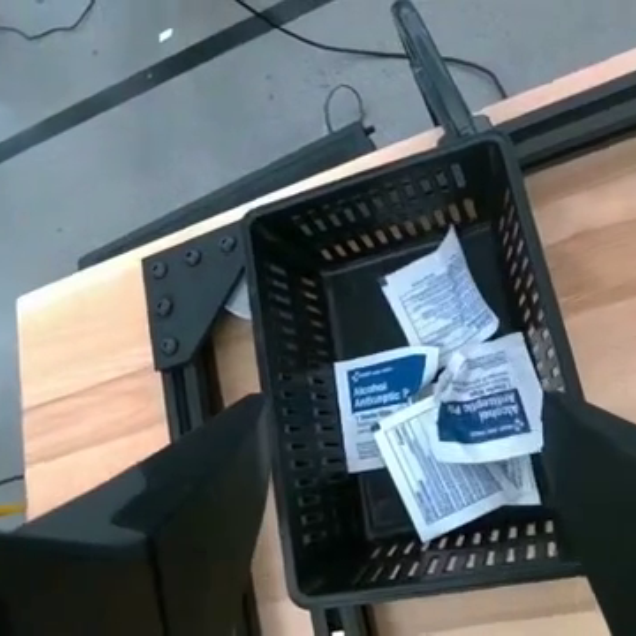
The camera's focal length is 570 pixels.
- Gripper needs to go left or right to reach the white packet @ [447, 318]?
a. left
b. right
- b
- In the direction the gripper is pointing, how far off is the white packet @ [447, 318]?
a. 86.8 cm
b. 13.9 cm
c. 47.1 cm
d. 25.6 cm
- b
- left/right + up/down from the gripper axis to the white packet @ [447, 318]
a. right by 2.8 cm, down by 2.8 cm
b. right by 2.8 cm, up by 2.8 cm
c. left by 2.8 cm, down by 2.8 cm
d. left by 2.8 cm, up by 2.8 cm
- a
